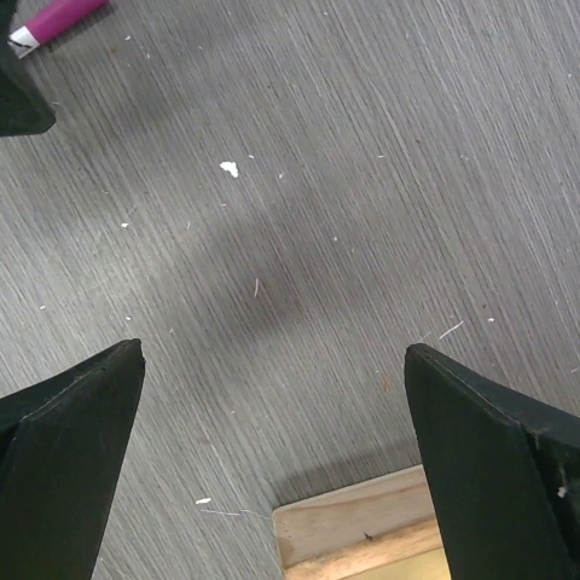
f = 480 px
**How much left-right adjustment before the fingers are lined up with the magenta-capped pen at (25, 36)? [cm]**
left 12

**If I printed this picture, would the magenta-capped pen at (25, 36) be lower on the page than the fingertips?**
no

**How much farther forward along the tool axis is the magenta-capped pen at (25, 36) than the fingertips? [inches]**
6

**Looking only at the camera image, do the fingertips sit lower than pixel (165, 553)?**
no

